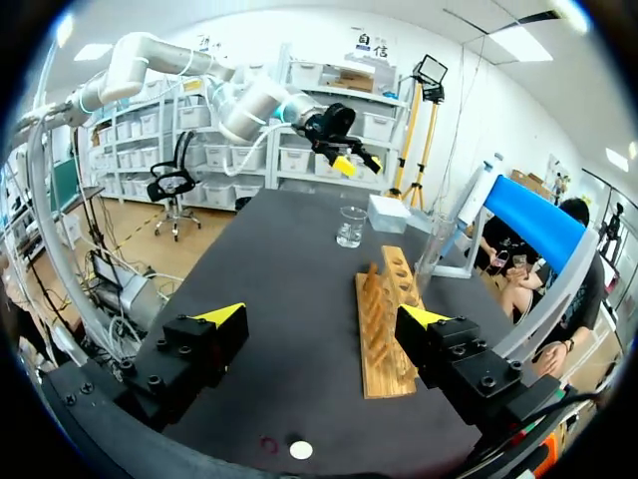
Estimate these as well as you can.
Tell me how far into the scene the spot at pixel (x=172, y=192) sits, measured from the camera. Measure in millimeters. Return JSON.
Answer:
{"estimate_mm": 1407}
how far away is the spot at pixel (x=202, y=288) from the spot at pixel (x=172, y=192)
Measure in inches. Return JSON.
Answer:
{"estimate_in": 62}
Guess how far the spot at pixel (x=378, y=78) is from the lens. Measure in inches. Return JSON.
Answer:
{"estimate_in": 71}
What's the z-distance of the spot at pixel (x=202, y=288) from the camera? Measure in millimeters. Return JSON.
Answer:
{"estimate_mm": 322}
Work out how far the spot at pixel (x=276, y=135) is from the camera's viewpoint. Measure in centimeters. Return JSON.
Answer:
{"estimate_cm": 172}
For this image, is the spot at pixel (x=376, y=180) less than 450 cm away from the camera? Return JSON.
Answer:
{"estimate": true}
